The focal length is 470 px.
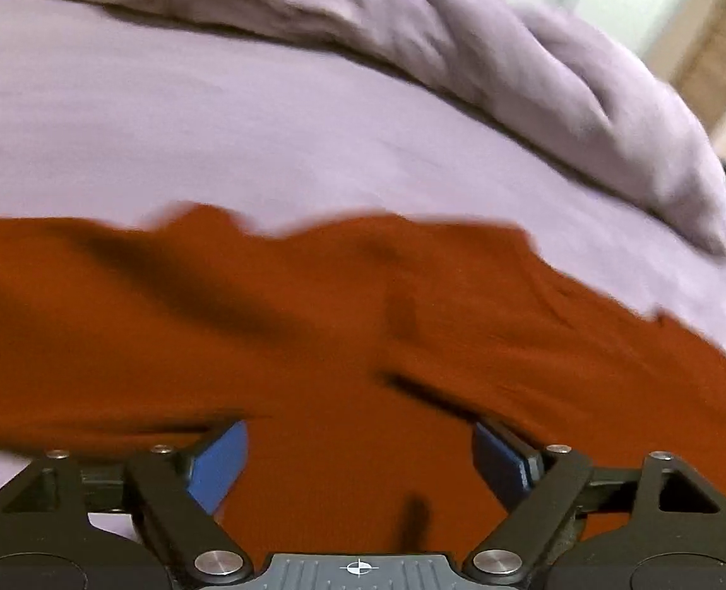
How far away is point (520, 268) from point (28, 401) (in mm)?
300

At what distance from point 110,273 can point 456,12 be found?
1.707ft

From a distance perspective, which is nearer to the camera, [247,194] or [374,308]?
[374,308]

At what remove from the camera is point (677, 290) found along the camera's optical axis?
44.3 cm

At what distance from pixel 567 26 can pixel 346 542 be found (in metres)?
0.697

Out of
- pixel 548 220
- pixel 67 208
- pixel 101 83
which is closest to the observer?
pixel 67 208

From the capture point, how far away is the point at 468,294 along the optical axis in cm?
27.9

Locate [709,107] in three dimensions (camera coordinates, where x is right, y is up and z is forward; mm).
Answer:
(2456, 1357, 2482)

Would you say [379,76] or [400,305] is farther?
[379,76]

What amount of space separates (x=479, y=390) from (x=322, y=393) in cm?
8.2

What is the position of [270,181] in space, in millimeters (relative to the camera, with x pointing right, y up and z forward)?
(-61, 76, 306)

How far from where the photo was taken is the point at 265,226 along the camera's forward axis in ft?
0.892

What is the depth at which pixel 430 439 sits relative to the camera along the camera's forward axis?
0.196 meters

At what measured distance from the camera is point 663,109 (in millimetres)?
492

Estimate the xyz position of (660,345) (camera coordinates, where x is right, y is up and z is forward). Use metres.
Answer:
(0.250, -0.040, 0.337)

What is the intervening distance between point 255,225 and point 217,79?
0.709 ft

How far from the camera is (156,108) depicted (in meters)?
0.325

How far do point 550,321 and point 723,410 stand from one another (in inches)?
8.28

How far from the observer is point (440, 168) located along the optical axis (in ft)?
1.335

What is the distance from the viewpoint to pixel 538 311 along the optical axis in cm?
30.1

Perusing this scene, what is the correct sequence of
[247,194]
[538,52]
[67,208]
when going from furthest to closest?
[538,52]
[247,194]
[67,208]

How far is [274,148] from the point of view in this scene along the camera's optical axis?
336 mm

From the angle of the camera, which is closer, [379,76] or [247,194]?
[247,194]
